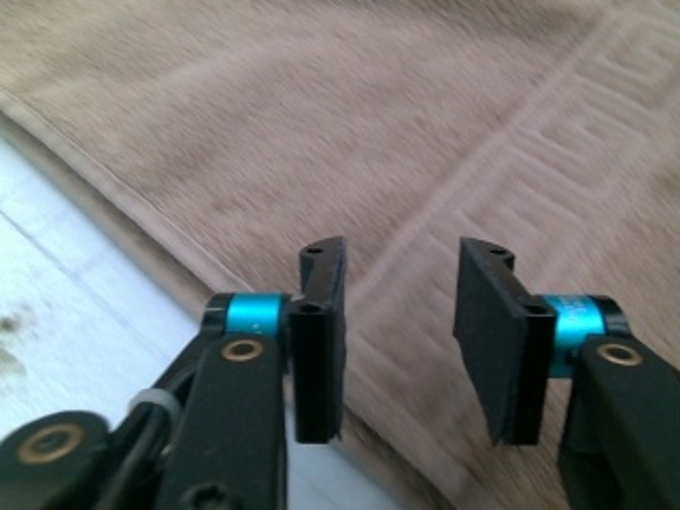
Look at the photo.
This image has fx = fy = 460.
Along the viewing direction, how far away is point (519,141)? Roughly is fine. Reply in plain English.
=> Point (519,141) sits about 16 centimetres away.
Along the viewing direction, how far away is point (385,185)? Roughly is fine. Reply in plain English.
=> Point (385,185) sits about 15 centimetres away.
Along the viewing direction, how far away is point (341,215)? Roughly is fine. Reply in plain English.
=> Point (341,215) sits about 15 centimetres away.
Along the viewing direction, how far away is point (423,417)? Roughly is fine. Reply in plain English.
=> Point (423,417) sits about 11 centimetres away.
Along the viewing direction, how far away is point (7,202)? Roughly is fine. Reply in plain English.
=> Point (7,202) sits about 16 centimetres away.
